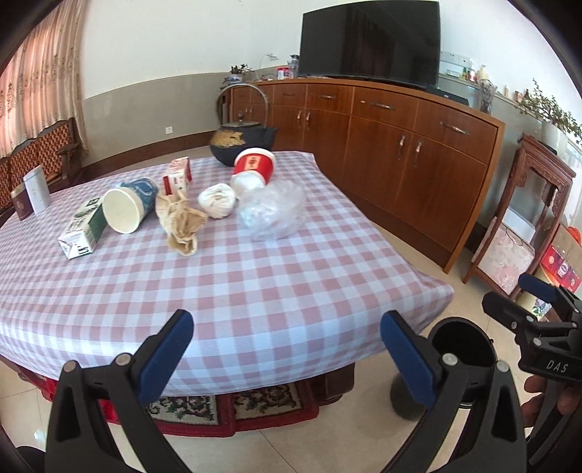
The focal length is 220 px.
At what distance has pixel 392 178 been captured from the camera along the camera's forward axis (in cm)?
99.0

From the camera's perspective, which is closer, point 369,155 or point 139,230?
point 139,230

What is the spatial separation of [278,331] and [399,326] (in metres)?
0.105

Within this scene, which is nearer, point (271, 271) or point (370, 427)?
point (271, 271)

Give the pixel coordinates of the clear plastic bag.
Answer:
(273,211)

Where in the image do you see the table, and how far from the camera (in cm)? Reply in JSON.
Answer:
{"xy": [254, 291], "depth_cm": 19.7}

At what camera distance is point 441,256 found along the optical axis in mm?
900

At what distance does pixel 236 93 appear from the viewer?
1.809 m

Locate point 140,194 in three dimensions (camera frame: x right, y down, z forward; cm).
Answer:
(-20.1, -7.5, 25.8)

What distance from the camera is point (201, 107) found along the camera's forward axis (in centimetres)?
218.6

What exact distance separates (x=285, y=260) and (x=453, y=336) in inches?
20.95

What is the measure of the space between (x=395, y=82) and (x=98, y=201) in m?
1.495

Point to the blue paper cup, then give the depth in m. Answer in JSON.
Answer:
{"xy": [129, 205], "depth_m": 0.241}

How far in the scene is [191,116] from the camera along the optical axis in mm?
2187

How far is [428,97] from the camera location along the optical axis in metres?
0.649

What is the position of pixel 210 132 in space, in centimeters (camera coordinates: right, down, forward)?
(-94.8, -146.9, 244.6)

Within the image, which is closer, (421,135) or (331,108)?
(421,135)

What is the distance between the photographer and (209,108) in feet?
7.396

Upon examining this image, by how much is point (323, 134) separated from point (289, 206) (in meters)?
1.220

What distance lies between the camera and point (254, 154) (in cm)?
33.5
